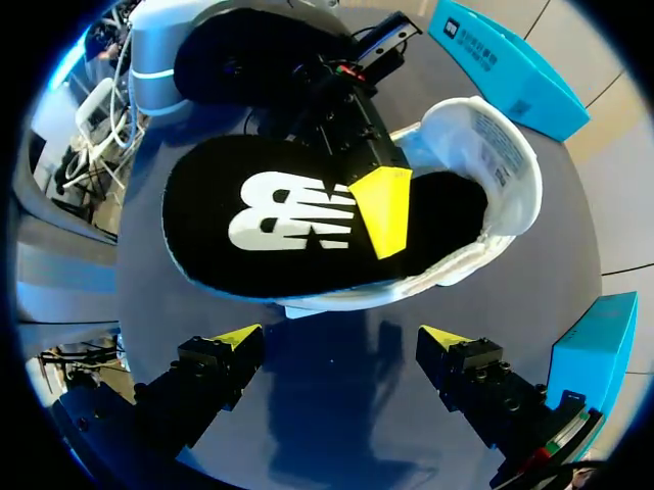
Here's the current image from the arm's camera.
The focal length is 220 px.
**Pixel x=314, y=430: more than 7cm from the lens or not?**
yep

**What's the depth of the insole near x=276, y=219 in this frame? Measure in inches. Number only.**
3

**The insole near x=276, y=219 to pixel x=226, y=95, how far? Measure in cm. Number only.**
9

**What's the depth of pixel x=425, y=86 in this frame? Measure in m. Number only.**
0.25

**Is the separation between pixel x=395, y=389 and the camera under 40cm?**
yep

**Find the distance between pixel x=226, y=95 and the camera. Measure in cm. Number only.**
9

